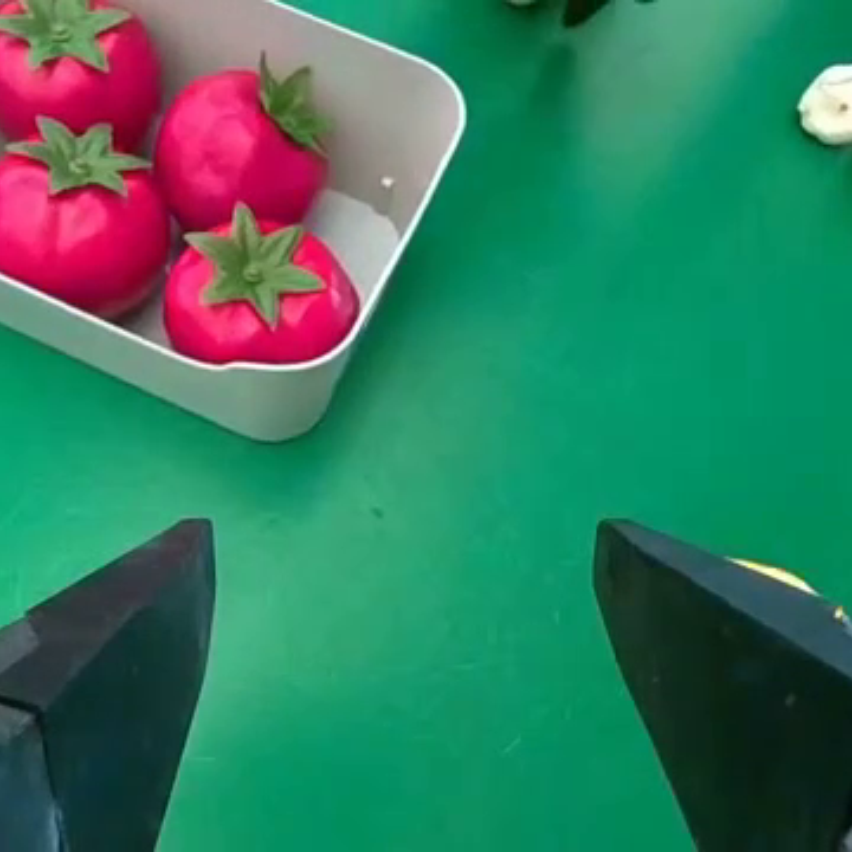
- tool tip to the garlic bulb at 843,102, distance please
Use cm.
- 40.4 cm
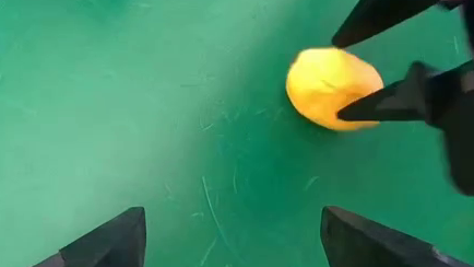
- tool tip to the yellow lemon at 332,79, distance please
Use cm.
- 16.1 cm
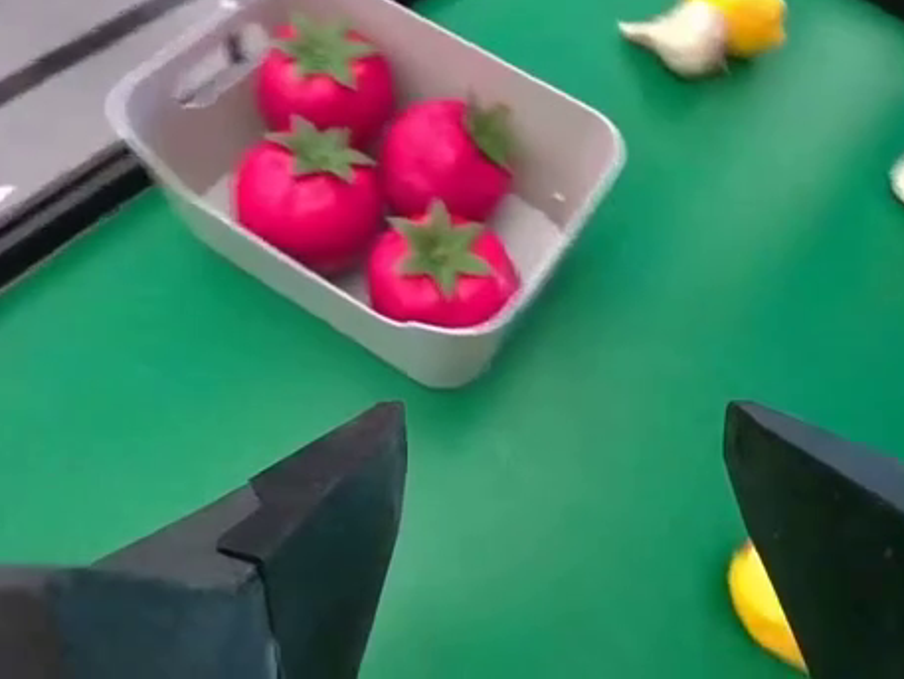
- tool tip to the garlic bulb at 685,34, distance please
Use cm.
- 38.6 cm
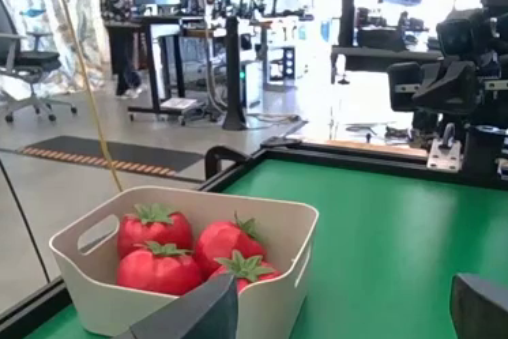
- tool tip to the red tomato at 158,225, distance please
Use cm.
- 32.5 cm
